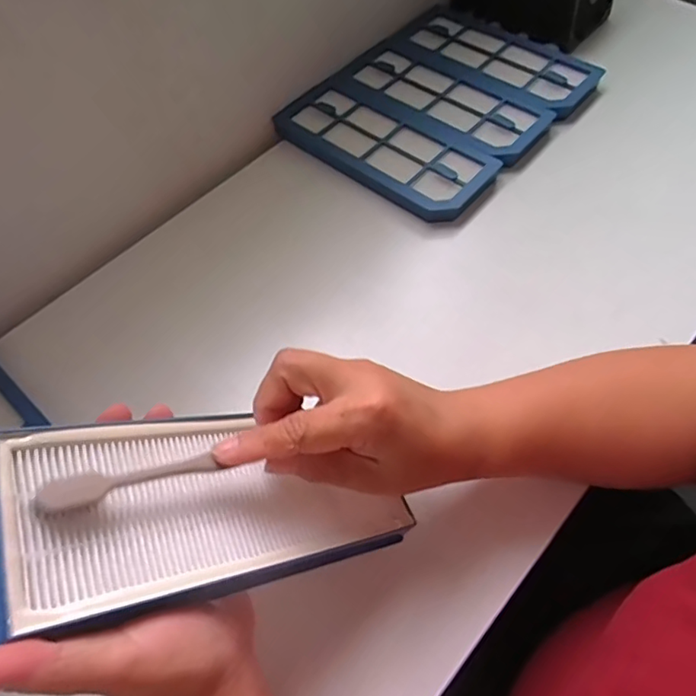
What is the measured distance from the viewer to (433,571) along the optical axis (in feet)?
1.081

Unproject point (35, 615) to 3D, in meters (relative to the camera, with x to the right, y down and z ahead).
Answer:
(-0.110, 0.095, 0.189)

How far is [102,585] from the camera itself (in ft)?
0.681

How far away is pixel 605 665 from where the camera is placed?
25.4 cm

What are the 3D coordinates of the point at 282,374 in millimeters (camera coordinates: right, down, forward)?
(-31, 13, 255)

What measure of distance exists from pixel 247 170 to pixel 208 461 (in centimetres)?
38.6

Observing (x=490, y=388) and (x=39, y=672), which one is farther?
(x=490, y=388)

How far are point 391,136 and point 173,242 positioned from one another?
26.3 centimetres

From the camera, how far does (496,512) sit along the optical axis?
1.083 feet

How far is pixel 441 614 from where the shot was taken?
1.053 feet

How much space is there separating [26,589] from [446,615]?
0.748ft

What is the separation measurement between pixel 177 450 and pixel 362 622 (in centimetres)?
15.4

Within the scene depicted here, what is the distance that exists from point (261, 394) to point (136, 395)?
411 mm

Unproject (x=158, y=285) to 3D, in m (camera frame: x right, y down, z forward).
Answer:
(-0.214, -0.070, 0.605)

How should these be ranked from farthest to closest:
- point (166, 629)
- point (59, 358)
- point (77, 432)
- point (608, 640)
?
point (59, 358), point (608, 640), point (77, 432), point (166, 629)

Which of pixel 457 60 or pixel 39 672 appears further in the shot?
pixel 457 60

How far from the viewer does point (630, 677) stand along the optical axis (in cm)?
23.6

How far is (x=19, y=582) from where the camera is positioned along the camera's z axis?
193 mm

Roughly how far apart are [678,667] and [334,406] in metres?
0.180

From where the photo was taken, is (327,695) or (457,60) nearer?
(327,695)

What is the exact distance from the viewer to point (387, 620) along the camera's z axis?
31.9 centimetres

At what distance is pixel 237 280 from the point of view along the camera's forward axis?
60.3 centimetres

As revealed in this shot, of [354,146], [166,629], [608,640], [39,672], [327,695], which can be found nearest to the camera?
[39,672]
